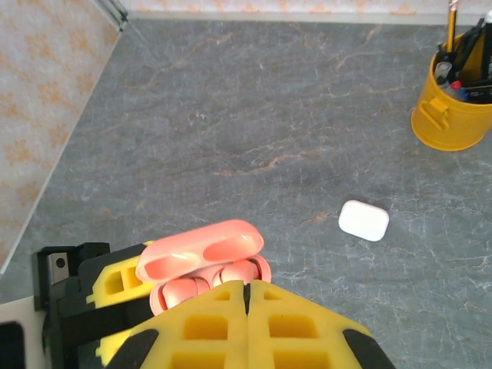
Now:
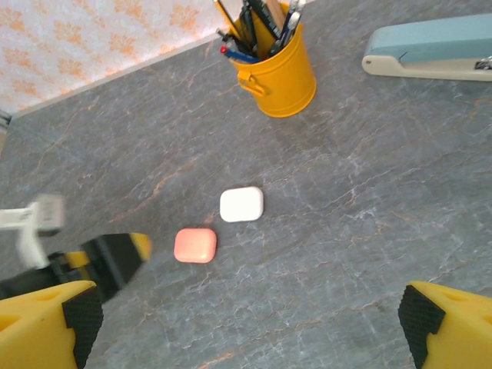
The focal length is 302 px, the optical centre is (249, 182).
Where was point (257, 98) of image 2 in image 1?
[423, 122]
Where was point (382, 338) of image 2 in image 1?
out of view
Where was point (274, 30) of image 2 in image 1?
[489, 65]
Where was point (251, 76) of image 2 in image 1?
[447, 110]
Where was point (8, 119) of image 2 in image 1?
[124, 15]
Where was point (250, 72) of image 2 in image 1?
[449, 106]
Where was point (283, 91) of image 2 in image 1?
[462, 131]
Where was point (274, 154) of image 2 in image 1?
[412, 183]
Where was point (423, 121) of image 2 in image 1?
out of view
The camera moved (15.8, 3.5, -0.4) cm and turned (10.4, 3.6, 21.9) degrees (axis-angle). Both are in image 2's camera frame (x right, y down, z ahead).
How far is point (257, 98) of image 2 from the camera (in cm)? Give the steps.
Same point in image 1: (423, 122)
Lens distortion: small
With the camera's turn undone = (423, 122) rotated by (-10.4, -3.6, -21.9) degrees = (371, 124)
Disparity in x = 371 - 257 = 114 px
Pixels from centre = 371 - 249 = 122 px
Depth = (focal length · move right - pixels from centre · move ahead) / disparity = (302 · 15.8 - 122 · (-0.4)) / 114 = (4771.6 - (-48.8)) / 114 = 4820.4 / 114 = 42.3 cm
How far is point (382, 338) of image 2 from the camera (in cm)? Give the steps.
Same point in image 1: out of view, so can't triangulate
Depth by eye ≈ 29.8 cm
